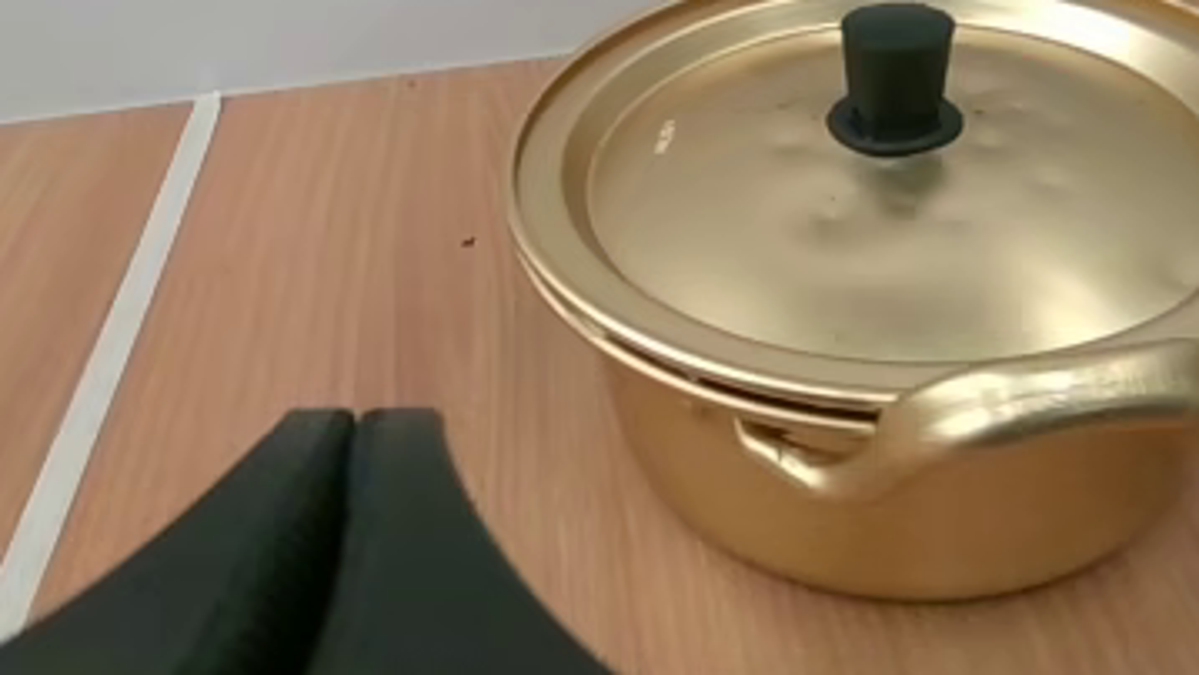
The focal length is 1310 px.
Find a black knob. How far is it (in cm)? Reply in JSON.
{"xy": [893, 115], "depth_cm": 26.9}
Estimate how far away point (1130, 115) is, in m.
0.279
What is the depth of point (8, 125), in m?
0.515
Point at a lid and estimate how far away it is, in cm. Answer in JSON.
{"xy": [796, 185], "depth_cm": 26.7}
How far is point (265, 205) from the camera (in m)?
0.437
